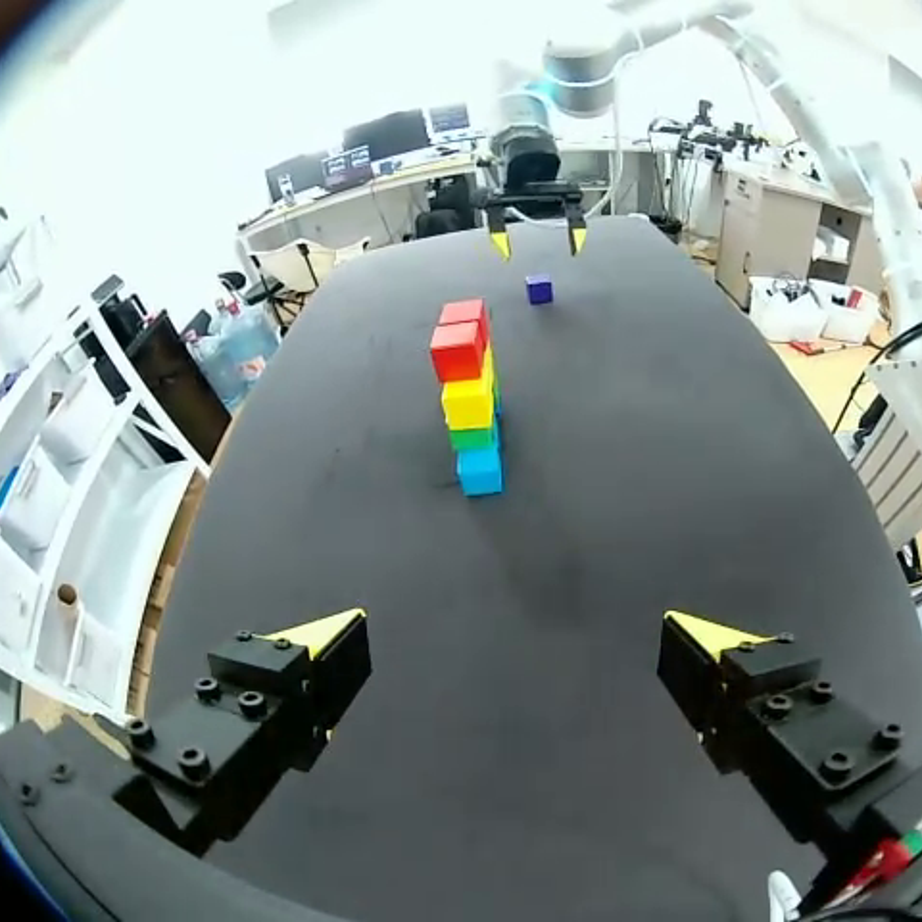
Hey, quick question: would the red cube near (458, 344) be narrow enough for the gripper if the fingers open to 0.02 metres? Yes or no?
Answer: No.
Would a robot that picked up the red cube near (458, 344) and carried it to the purple cube near (538, 283) need to move it farther from the camera or closer to the camera?
Answer: Farther.
To end up at the blue cube near (479, 465), does the purple cube near (538, 283) have to move farther from the camera or closer to it?
Answer: Closer.
Down or up in the picture: which way must the blue cube near (479, 465) go to end up at the purple cube near (538, 283)?
Answer: Up.
